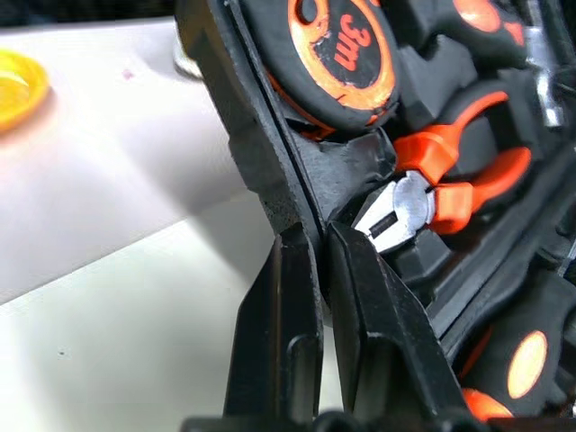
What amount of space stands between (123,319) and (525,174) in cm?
18.9

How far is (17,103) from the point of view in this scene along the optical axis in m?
0.244

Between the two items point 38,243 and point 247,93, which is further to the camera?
point 38,243

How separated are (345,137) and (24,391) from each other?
0.137 meters

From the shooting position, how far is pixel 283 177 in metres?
0.095

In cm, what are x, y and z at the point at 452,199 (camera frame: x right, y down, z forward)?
(6.1, -0.7, 13.1)

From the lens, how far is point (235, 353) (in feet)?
0.199

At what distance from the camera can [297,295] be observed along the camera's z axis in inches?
2.64

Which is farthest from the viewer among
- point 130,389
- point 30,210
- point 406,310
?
point 30,210

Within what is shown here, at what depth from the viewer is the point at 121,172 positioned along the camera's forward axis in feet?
0.709

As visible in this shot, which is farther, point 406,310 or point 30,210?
point 30,210

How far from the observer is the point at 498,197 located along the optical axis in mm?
153

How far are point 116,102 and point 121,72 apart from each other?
0.212 feet

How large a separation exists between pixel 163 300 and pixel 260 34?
112mm

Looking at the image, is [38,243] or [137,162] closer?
[38,243]

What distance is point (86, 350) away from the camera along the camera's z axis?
0.133m

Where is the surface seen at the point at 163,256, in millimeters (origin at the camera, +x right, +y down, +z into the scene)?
(-58, 18, 168)

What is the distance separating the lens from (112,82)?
1.028ft

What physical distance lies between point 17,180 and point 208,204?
11.0 centimetres

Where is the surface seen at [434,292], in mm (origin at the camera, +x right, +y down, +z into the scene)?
(50, 25, 120)

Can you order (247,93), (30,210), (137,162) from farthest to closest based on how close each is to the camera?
(137,162)
(30,210)
(247,93)

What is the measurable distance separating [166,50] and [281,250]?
0.379 meters

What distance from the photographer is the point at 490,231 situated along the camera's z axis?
144 mm
